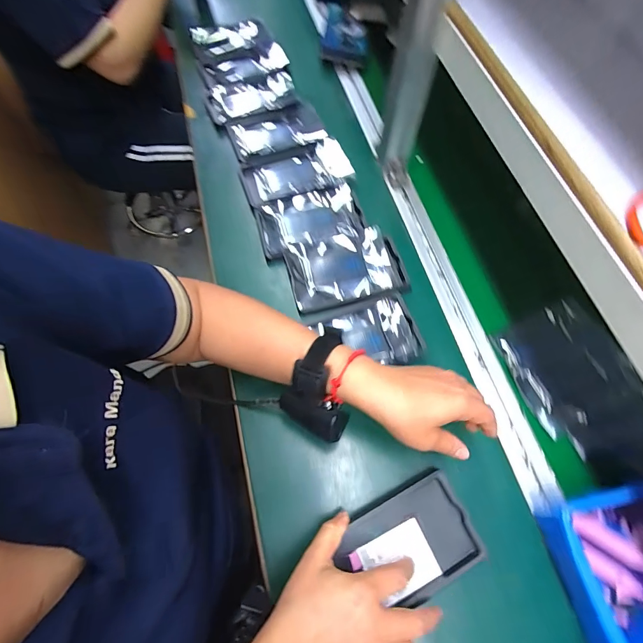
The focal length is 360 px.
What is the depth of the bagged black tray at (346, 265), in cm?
50.5
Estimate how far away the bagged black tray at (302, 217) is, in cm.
54.2
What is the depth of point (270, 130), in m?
0.604
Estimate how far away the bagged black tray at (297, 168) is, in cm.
58.1
